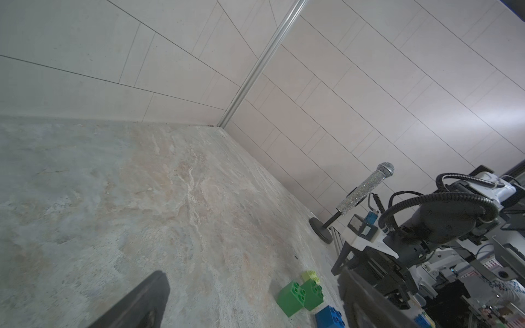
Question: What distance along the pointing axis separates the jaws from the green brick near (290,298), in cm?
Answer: 12.5 centimetres

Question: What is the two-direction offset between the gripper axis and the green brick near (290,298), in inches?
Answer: Right: 2.3 inches, down: 9.6 inches

